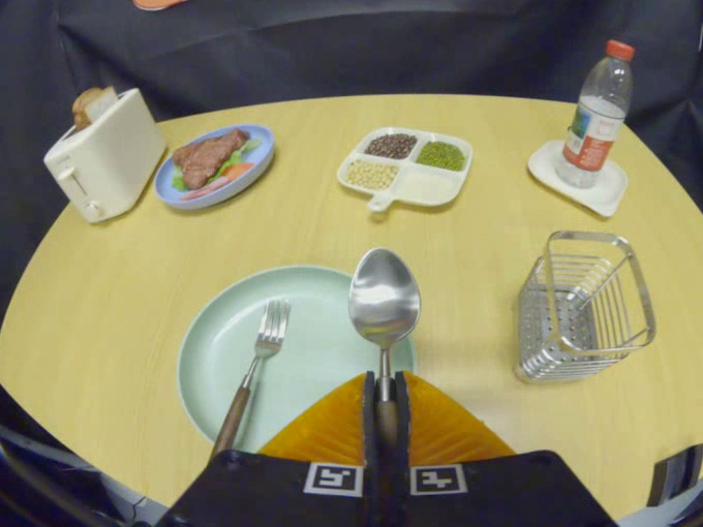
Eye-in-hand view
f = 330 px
Operator: Give me the depth of the point at (532, 354). [centimeters]
Robot: About 20.3 cm.
Operator: Depth comparison between the white coaster @ (601, 192) and the point at (516, 383): which is farther?
Robot: The white coaster @ (601, 192).
Operator: Report the depth value at the point at (161, 177). [centimeters]
Robot: About 44.3 cm.
Operator: the depth at the point at (410, 475), in centimeters?
Robot: About 6.6 cm.
Operator: Between the point at (258, 30) and the point at (347, 200), what's closest to the camera?
Robot: The point at (347, 200).
Operator: How far away does the point at (469, 319) sit from the point where this was shot, in centimeters?
Robot: About 27.3 cm.
Operator: dist the point at (516, 383) to the white coaster @ (601, 192), in centimeters?
Robot: About 31.4 cm.
